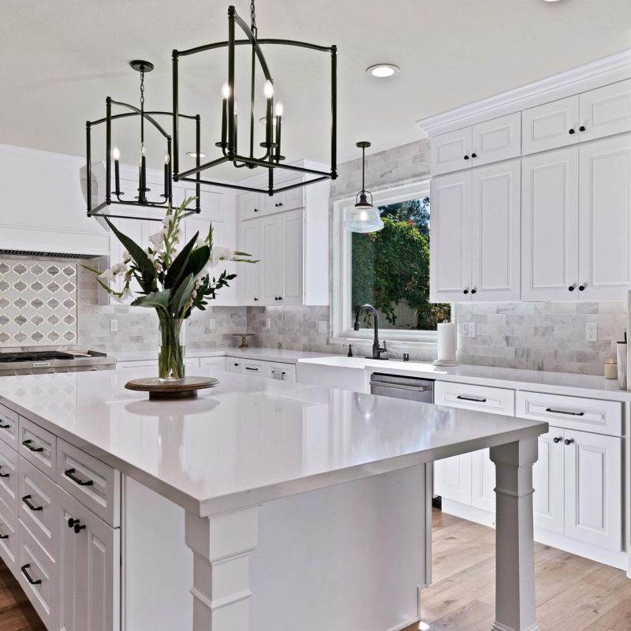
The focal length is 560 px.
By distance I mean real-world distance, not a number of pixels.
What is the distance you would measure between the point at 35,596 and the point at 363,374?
2308 millimetres

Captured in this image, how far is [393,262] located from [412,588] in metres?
2.90

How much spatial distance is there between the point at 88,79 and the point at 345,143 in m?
1.88

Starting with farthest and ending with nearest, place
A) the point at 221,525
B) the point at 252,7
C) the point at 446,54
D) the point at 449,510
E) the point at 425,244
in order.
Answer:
the point at 425,244
the point at 449,510
the point at 446,54
the point at 252,7
the point at 221,525

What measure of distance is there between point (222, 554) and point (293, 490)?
0.19 meters

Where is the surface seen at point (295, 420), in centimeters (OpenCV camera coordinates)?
(-6, 33, 179)

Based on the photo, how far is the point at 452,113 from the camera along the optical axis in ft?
11.6

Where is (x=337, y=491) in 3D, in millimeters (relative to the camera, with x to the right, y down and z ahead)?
(74, 583, 1864)

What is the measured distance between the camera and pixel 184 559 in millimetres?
1548

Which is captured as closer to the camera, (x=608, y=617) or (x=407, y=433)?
(x=407, y=433)

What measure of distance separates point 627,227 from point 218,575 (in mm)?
2594

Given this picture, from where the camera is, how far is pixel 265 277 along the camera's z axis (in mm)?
5301

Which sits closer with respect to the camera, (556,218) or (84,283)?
(556,218)

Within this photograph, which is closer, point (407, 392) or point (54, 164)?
point (407, 392)

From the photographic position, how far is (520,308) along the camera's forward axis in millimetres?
3605

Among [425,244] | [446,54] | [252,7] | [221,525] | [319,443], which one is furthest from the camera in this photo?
[425,244]

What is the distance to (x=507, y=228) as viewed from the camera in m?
3.32

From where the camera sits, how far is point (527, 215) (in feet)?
10.5

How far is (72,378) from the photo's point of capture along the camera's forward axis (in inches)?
114

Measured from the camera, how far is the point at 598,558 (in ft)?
9.07

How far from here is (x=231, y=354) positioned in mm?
5121

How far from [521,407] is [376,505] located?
1.35m

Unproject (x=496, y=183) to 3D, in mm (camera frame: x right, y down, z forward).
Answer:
(1083, -790, 3371)
